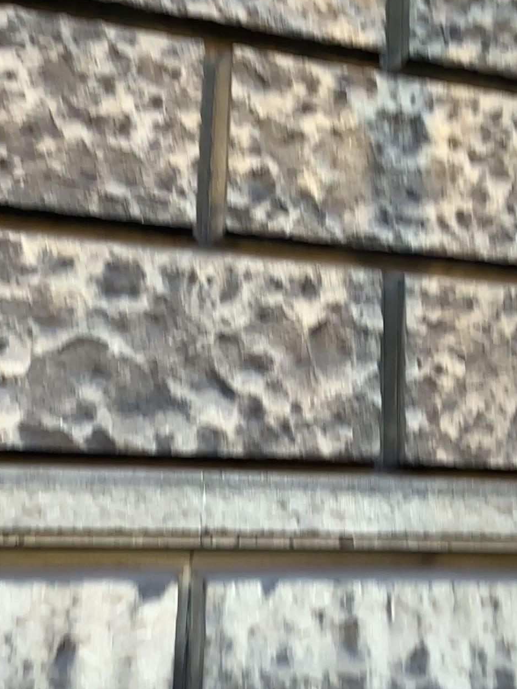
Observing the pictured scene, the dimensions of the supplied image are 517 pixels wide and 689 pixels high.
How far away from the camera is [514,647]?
196cm

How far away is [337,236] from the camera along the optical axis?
2.04 m

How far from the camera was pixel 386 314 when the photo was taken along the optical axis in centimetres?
204

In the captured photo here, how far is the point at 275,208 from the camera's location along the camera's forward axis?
2029 millimetres

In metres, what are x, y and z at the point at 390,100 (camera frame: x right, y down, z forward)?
(0.33, -0.60, 2.14)

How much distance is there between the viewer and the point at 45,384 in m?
1.83

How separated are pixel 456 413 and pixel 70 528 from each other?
91cm

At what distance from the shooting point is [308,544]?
189 cm

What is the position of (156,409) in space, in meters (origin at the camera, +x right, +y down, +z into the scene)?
(-0.22, 0.14, 1.88)

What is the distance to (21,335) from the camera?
1.82 metres

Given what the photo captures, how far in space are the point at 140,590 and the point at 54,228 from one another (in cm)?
79

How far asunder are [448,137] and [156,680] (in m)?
1.42

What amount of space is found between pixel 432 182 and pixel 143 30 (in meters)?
0.77

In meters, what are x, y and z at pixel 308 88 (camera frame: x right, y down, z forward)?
(0.12, -0.62, 2.09)

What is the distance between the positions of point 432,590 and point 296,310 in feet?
2.28

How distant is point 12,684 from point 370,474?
84cm

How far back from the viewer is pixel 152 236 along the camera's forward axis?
198 centimetres

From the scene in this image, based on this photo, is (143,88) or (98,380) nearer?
(98,380)

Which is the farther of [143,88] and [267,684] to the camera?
[143,88]

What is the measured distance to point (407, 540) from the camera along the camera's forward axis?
193 centimetres
